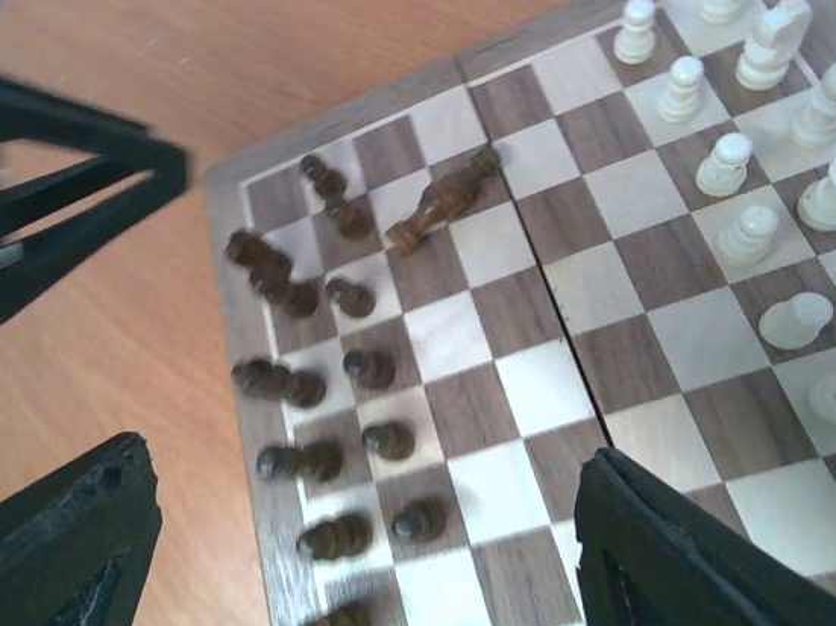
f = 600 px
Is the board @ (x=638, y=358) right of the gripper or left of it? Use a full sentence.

Measured against the claw, the board @ (x=638, y=358) lies right.

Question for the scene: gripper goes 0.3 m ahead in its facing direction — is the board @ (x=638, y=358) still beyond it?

No

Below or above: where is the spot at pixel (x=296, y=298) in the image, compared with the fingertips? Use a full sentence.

The spot at pixel (x=296, y=298) appears above the fingertips in the image.

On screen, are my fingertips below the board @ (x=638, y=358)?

Yes.

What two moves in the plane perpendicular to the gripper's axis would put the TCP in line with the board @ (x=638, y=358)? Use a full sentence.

The sideways and vertical offset from the gripper's axis to the board @ (x=638, y=358) is 0.096 m right and 0.056 m down.

